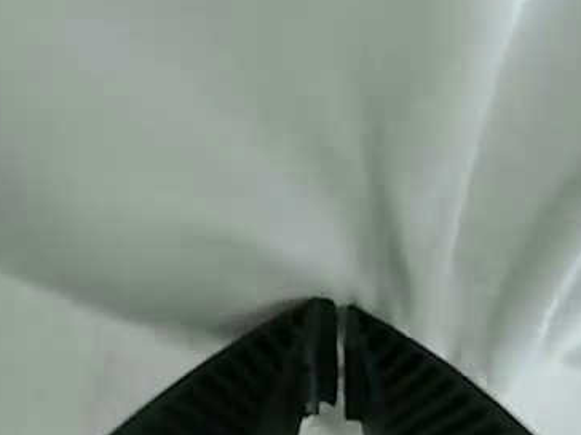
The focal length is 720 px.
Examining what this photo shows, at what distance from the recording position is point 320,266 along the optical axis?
0.134 metres

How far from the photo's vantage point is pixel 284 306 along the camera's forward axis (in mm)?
137

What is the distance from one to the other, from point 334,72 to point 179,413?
0.060m

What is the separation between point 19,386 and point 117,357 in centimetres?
2.0

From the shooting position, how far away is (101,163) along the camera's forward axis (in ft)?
0.430

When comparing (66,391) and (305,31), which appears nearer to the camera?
(305,31)

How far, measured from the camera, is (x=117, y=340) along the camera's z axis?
0.468 feet

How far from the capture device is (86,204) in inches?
5.26

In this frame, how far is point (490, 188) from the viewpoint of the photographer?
0.409ft

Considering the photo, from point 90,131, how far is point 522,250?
0.079 metres

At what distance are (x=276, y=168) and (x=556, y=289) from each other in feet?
0.185

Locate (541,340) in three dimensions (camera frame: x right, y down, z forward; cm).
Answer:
(4.8, 2.4, 13.3)

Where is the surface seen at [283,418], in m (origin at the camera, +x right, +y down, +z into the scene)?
(-0.001, 0.030, 0.110)

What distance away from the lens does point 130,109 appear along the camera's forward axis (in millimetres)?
127

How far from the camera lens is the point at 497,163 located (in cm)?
12.3

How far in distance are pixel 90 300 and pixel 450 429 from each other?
0.075m

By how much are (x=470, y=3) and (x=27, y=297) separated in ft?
0.314

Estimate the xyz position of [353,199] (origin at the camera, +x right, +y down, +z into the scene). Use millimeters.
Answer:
(11, -3, 128)

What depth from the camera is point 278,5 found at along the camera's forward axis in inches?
4.68
